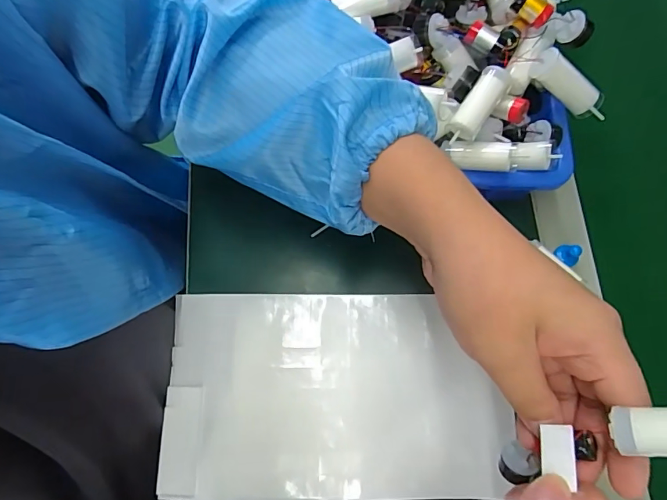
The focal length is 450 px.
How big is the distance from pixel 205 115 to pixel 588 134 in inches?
45.86

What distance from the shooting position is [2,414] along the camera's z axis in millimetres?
205

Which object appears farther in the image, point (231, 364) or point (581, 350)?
point (231, 364)

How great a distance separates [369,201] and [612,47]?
1.054m

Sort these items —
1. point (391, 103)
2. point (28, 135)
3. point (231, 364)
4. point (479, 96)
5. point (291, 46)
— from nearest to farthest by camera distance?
point (28, 135), point (391, 103), point (291, 46), point (479, 96), point (231, 364)

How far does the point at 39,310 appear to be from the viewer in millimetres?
215

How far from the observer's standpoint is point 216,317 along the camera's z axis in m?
0.358

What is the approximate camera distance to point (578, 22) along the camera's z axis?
311 mm

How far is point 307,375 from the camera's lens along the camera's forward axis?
0.341m

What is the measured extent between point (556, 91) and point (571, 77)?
0.041 ft

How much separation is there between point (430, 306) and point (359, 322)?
2.24 inches

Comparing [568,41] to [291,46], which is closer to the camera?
[291,46]

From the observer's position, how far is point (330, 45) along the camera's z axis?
267 mm

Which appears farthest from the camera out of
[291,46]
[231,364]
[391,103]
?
[231,364]

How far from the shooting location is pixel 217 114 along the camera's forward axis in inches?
10.95

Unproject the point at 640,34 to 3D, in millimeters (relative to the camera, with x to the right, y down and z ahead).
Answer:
(658, -463, 957)

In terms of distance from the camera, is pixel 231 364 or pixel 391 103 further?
pixel 231 364

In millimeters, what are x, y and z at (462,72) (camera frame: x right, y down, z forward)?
(88, -120, 304)

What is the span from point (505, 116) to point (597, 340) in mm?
175

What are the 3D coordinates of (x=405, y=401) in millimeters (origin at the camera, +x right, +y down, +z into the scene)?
(53, 111, 328)

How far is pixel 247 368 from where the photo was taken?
0.342 m

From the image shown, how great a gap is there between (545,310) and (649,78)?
1100mm

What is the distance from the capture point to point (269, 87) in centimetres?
26.0
